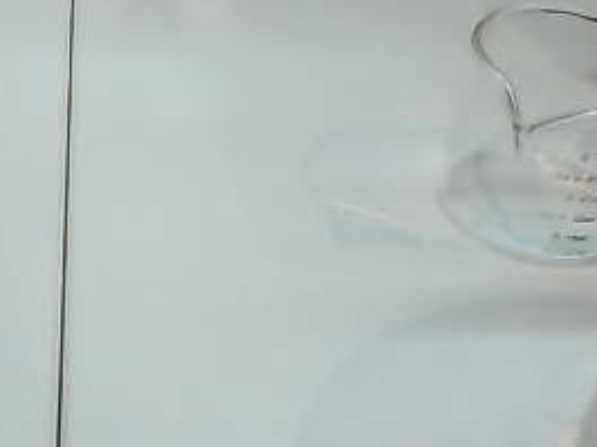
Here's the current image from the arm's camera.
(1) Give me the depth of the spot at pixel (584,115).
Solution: Somewhere near 29.0 cm.
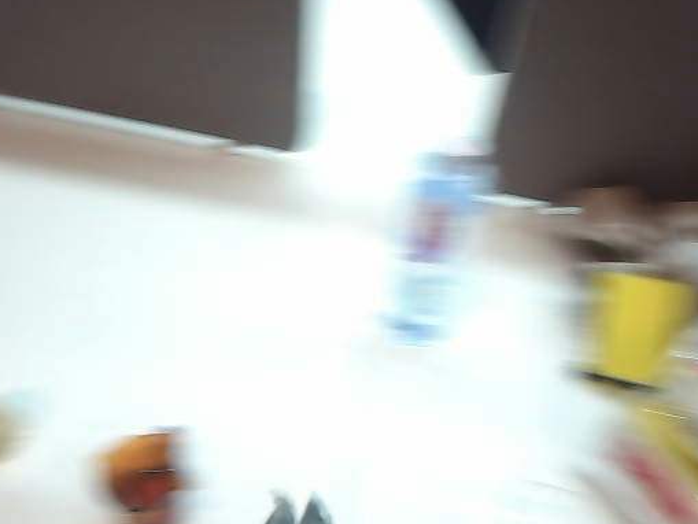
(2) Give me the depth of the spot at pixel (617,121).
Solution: Somewhere near 67.4 cm.
